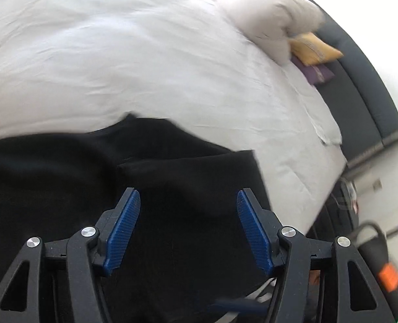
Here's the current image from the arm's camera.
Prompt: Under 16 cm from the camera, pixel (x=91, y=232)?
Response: Yes

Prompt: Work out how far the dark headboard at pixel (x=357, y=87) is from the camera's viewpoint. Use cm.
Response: 122.9 cm

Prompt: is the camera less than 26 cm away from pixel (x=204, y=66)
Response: No

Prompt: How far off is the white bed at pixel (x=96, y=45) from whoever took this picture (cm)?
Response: 21.5 cm

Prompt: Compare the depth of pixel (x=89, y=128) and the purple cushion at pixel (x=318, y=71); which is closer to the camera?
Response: Pixel (x=89, y=128)

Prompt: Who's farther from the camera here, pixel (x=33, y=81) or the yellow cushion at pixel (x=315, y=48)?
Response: The yellow cushion at pixel (x=315, y=48)

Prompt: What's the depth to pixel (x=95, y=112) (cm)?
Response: 18.4 cm

